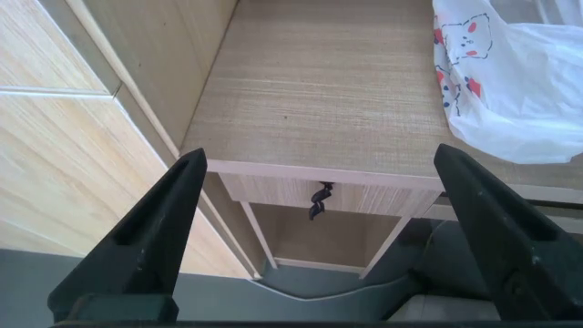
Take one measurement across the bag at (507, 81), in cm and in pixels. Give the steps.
Real span ≈ 13.6 cm
Opposite edges: (507, 24), (507, 159)
Apparent span = 159 − 24 = 135 px
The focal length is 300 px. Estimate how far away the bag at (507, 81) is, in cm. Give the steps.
Depth = focal length × real span / apparent span = 300 × 13.6 / 135 = 30.2 cm
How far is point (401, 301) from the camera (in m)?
0.889
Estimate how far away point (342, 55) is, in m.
0.420
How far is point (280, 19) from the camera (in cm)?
46.3
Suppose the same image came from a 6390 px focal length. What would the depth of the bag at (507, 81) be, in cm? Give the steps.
Depth = focal length × real span / apparent span = 6390 × 13.6 / 135 = 643.7 cm
